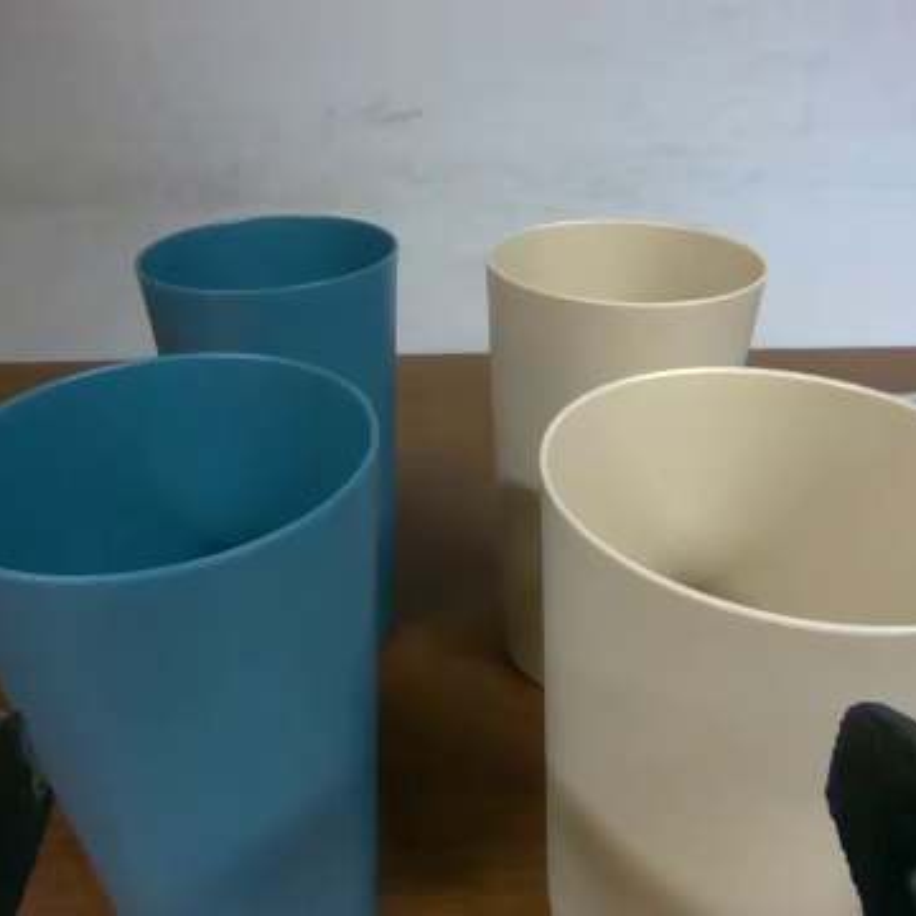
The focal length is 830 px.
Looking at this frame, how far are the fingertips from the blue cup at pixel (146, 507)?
Distance from the fingertips to the blue cup at pixel (146, 507): 13.8 centimeters.
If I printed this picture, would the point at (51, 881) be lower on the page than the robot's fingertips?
Yes.
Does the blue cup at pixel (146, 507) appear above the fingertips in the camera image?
Yes.
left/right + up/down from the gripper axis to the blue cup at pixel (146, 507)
You'd move 7.5 centimeters to the left and 3.1 centimeters down.
